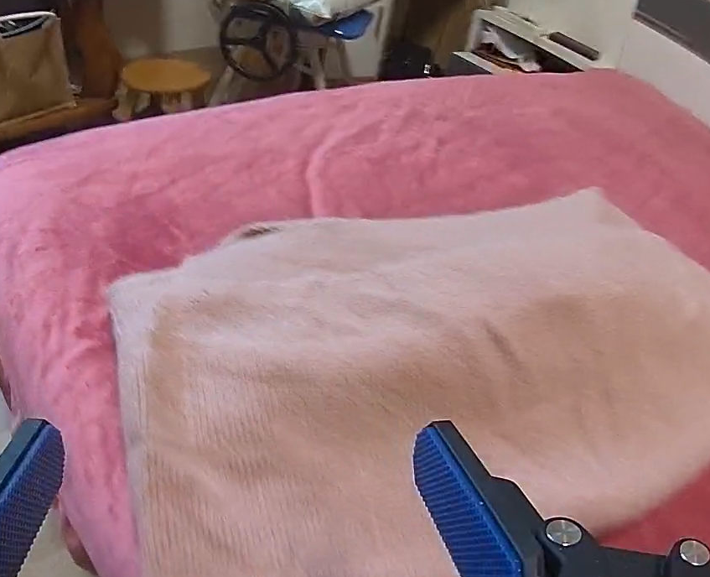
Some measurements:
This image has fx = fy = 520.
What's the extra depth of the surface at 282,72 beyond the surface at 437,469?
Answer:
approximately 40.6 in
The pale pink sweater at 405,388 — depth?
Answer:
approximately 10.5 in
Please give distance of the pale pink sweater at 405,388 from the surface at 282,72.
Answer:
approximately 41.4 in
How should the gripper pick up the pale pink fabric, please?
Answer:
Please pinch it gently by an edge or corner and lift it slowly, so that the soft fabric isn't snagged and the cover beneath isn't pulled along.
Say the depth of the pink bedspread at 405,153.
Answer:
approximately 24.0 in
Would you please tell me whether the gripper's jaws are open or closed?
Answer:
The gripper's jaws are open, with nothing held between them.
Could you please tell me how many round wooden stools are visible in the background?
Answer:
One stool
